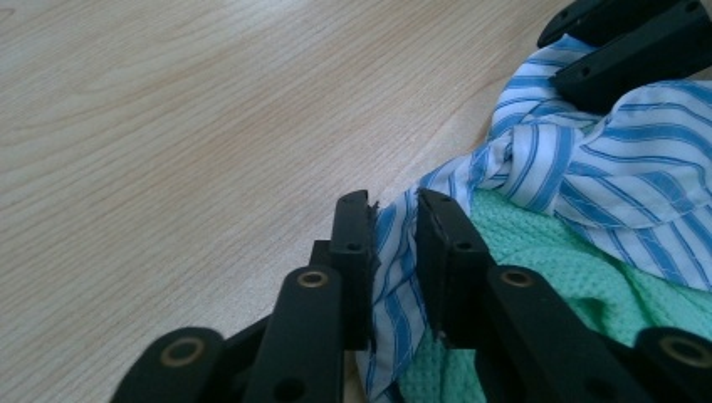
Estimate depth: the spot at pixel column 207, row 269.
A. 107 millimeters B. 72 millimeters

A. 107 millimeters

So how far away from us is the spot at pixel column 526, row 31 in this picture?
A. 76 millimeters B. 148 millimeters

B. 148 millimeters

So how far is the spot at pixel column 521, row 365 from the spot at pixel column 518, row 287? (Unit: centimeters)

1.5 centimeters.

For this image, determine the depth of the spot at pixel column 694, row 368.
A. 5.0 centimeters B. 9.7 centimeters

A. 5.0 centimeters

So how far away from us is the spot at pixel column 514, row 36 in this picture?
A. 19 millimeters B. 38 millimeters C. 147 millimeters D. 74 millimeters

C. 147 millimeters

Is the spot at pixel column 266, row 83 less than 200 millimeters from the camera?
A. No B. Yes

B. Yes

